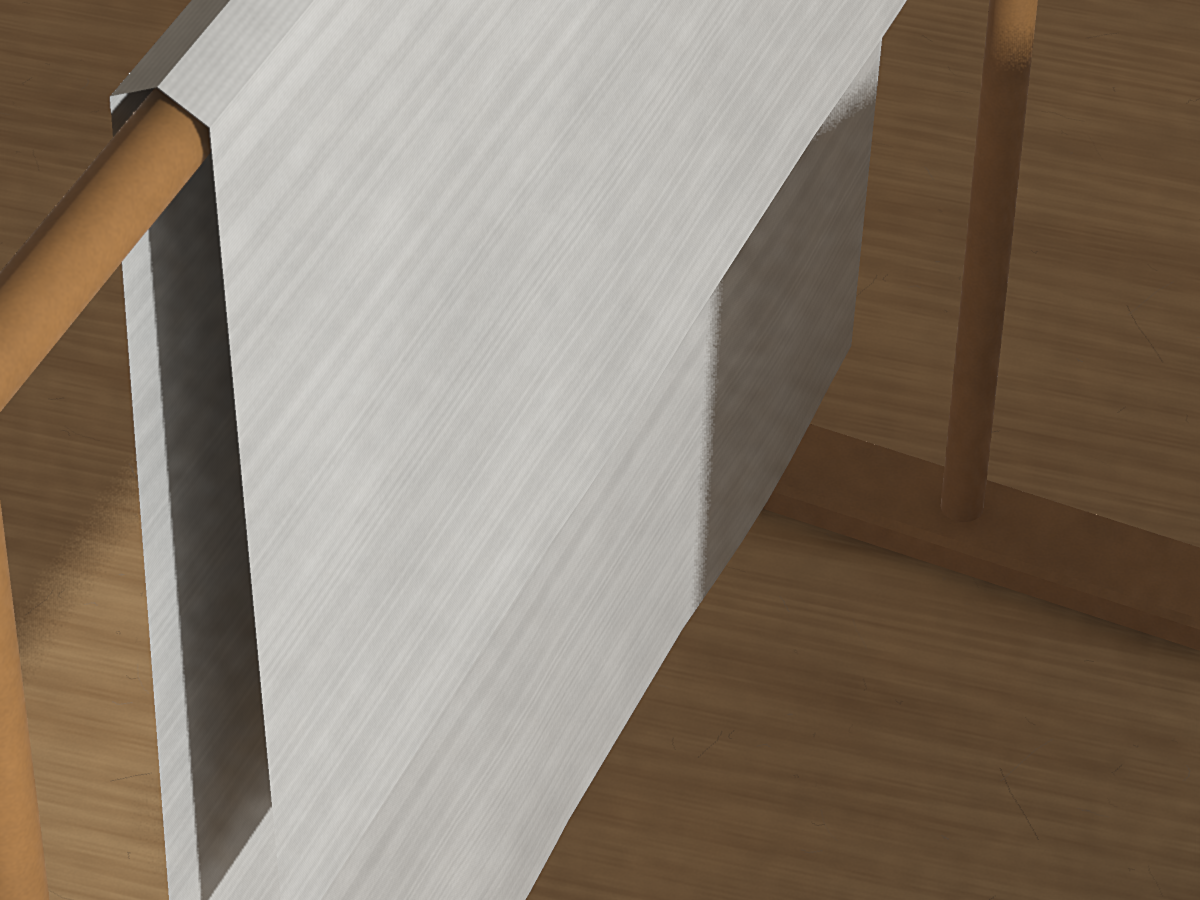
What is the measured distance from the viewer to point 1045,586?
3.812ft

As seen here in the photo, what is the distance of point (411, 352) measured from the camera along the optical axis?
69.3 centimetres

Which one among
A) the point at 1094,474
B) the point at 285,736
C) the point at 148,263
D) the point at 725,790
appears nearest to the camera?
the point at 148,263

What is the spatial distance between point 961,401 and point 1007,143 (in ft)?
0.303

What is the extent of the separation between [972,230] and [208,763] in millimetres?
430

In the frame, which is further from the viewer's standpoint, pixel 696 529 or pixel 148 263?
pixel 696 529

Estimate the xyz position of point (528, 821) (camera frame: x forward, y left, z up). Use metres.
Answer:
(0.919, 0.016, -0.081)

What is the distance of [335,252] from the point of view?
2.132 feet

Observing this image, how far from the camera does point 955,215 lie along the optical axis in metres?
1.285

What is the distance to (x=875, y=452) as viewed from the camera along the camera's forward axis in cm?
119.3

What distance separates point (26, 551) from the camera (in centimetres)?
117.7

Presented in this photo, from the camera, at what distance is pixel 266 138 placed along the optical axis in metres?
0.613

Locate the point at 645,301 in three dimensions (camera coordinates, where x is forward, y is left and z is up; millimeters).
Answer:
(801, -9, 28)

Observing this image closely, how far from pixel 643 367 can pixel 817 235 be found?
0.629 feet

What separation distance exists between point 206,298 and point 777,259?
0.328 m

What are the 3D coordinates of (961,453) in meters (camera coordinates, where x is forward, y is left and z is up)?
(1.155, -0.099, -0.001)

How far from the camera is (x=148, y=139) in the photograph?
0.591 metres

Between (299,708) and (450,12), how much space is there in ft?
0.386

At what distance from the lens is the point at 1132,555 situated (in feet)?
3.821

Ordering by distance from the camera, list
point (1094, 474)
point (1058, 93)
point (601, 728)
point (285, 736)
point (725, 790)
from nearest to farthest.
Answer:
point (285, 736), point (601, 728), point (725, 790), point (1094, 474), point (1058, 93)

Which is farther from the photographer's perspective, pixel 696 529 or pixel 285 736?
pixel 696 529

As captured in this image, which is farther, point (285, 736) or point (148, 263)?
point (285, 736)

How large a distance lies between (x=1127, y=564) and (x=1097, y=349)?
3.98 inches
